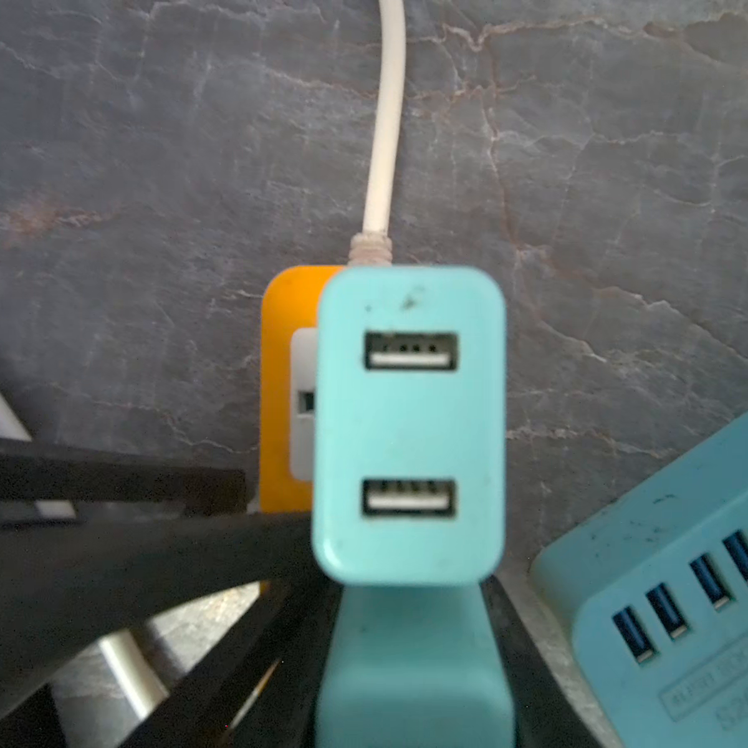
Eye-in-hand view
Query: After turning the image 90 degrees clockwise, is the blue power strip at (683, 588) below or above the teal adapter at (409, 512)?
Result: below
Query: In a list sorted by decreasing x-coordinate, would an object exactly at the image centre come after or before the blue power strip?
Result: after
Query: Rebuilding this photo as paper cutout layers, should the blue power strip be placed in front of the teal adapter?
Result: no
